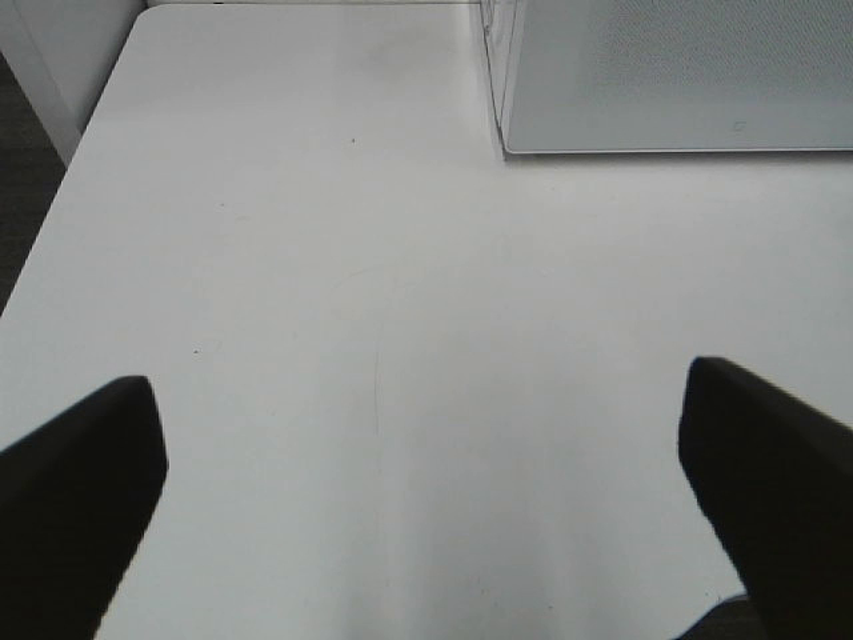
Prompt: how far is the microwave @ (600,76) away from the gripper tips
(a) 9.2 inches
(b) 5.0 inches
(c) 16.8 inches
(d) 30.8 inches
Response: (c)

